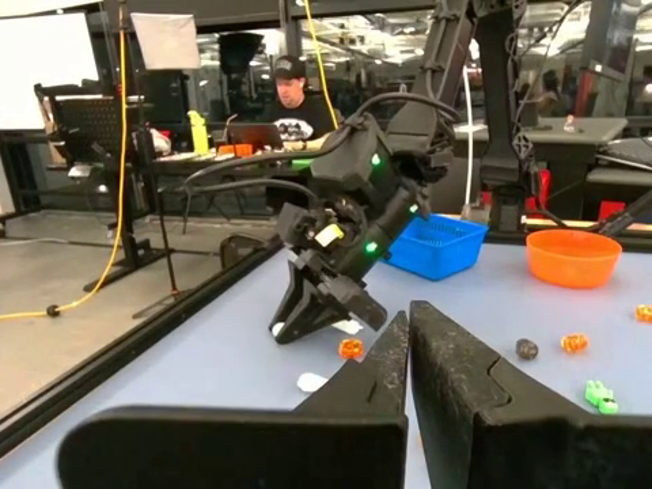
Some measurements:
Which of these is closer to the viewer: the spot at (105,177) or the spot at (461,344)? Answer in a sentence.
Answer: Out of the spot at (105,177) and the spot at (461,344), closest to the camera is the spot at (461,344).
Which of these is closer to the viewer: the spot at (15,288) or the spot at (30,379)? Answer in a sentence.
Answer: Out of the spot at (15,288) and the spot at (30,379), closest to the camera is the spot at (30,379).
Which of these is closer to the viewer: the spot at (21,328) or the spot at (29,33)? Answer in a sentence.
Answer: Out of the spot at (21,328) and the spot at (29,33), closest to the camera is the spot at (21,328).
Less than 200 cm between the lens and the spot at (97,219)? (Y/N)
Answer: N
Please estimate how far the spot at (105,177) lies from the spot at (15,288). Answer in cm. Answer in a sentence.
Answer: The actual distance between the spot at (105,177) and the spot at (15,288) is close to 96 cm.
